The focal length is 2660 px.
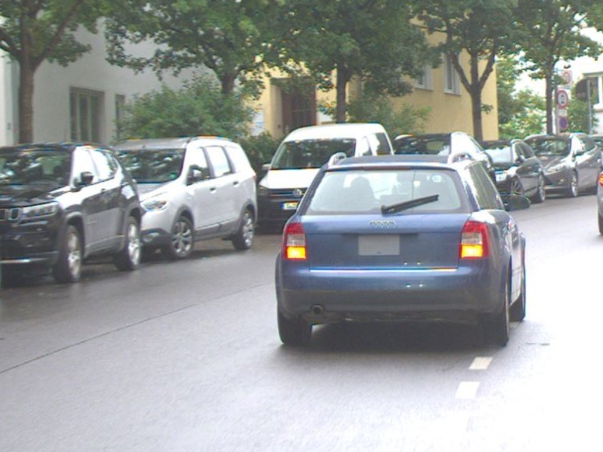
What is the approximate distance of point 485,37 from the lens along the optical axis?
66910mm

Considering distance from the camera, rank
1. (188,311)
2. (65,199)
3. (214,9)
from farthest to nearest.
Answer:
(214,9) → (65,199) → (188,311)

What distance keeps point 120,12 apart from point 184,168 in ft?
22.7

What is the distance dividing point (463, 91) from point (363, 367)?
2024 inches

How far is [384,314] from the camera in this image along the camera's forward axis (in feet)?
61.2

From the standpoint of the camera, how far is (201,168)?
3698 cm

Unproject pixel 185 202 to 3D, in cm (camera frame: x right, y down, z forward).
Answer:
(-158, -32, 3610)

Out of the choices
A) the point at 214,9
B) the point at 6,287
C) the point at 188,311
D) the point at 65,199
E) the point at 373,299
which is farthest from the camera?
the point at 214,9

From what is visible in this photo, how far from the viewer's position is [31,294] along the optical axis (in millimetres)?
28099

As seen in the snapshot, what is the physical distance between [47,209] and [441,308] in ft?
40.0

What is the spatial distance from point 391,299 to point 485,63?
52947mm

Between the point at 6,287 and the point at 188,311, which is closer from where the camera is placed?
the point at 188,311

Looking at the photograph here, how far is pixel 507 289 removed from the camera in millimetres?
18691

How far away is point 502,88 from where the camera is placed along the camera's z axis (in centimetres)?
6388

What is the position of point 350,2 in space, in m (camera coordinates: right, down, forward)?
(0.95, -4.25, 50.95)

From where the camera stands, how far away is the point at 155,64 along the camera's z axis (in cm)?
4725

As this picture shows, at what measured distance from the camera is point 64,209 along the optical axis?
30306mm

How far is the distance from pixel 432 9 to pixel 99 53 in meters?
15.0

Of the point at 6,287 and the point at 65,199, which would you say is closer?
the point at 6,287

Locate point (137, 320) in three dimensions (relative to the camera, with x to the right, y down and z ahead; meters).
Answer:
(-1.43, 0.82, 23.28)

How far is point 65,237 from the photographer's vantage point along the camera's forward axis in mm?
30180

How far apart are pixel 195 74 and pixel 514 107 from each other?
19611 mm
